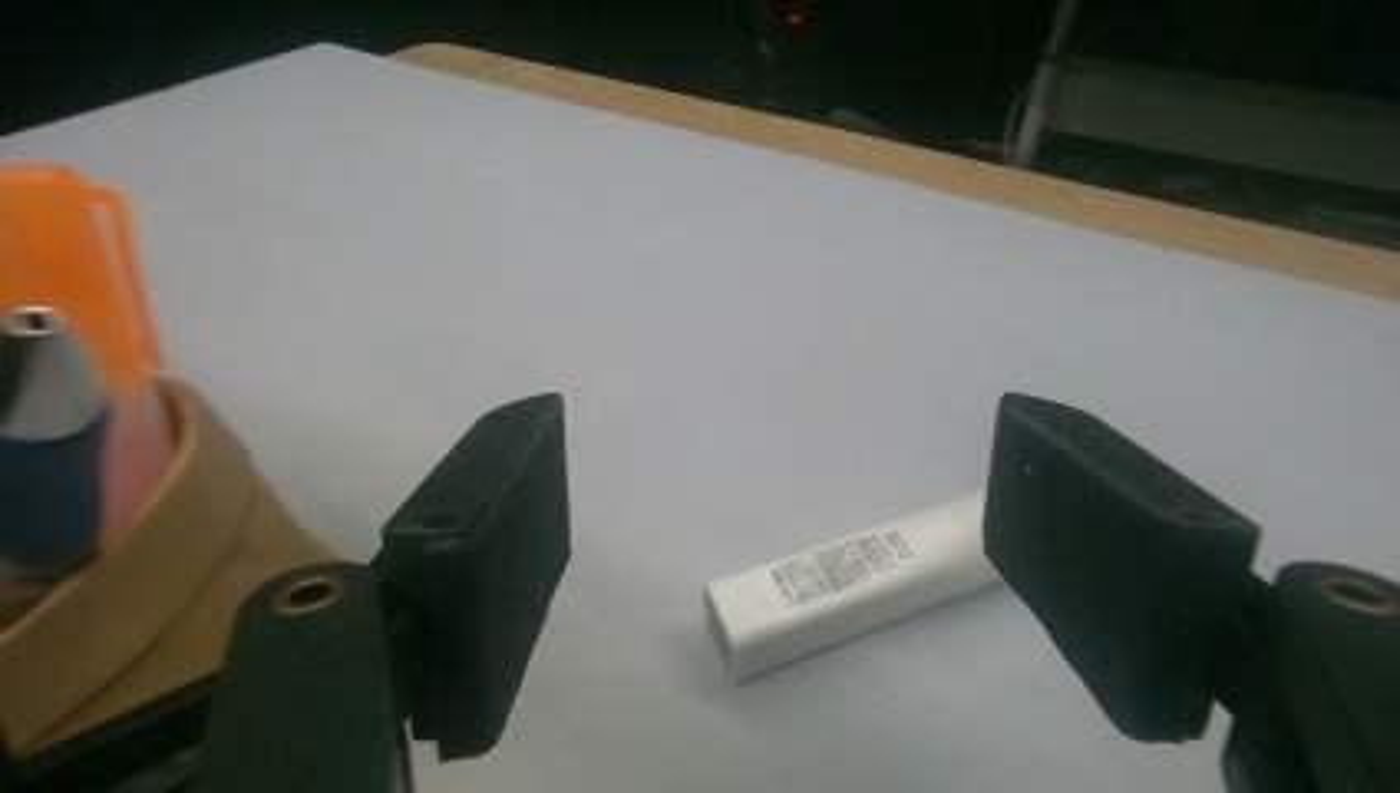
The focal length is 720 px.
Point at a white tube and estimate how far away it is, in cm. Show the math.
Pixel: (843, 586)
Opposite edges: (838, 538), (870, 629)
Apparent size = sqrt((870 - 838)**2 + (629 - 538)**2) = 96 px
Real size ~ 2.3 cm
Distance from the camera = focal length * real size / apparent size = 720 * 2.3 / 96 = 17.2 cm
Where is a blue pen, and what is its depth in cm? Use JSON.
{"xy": [64, 460], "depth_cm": 9.4}
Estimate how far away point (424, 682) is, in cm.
6.9
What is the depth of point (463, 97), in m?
0.47
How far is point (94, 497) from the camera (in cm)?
10.1
